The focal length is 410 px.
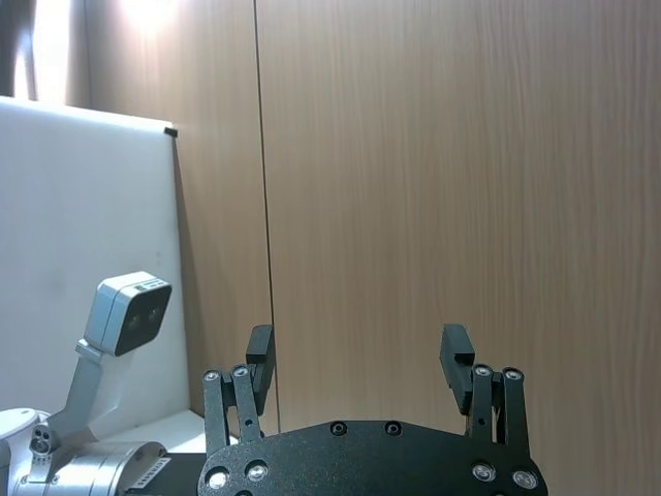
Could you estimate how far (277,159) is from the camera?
671mm

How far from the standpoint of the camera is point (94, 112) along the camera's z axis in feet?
2.724

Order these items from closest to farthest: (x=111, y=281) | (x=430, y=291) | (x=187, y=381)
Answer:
(x=111, y=281), (x=430, y=291), (x=187, y=381)

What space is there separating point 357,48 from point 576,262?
0.376 metres

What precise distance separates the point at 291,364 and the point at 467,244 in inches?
15.02

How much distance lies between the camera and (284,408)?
0.716m

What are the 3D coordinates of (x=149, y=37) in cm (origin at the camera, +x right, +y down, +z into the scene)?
(-45.3, -52.1, 99.4)

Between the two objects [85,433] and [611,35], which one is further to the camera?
[611,35]

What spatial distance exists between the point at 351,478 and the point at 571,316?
355mm

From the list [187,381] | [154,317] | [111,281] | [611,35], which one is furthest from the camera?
[187,381]

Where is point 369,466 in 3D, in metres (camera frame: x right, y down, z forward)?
(0.009, 0.055, 0.102)

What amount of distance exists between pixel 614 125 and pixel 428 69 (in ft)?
0.672

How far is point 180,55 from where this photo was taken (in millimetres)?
883

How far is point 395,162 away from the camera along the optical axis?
0.506m

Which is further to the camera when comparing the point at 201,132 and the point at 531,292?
the point at 201,132

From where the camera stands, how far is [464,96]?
43.7 centimetres

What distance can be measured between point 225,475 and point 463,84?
44.2 cm

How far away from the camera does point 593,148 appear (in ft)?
1.167

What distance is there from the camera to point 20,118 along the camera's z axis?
2.417 ft

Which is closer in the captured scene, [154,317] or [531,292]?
[154,317]

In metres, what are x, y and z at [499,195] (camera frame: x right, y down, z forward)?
(0.173, -0.054, 0.418)

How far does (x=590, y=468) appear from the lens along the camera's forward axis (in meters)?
0.377

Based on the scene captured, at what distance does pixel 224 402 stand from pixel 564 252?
1.150 feet
